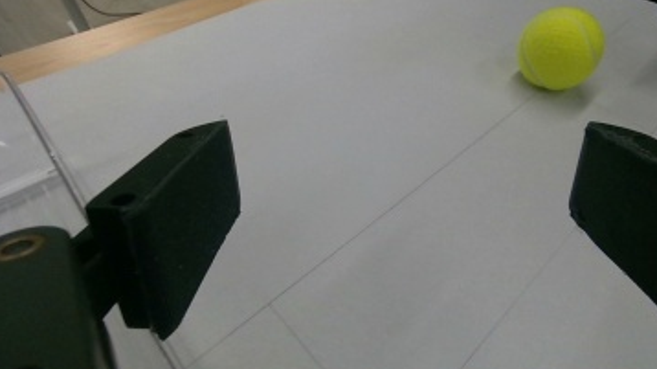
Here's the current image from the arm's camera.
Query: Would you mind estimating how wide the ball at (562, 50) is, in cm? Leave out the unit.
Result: 6.6
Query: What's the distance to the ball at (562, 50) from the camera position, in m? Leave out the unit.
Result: 0.309
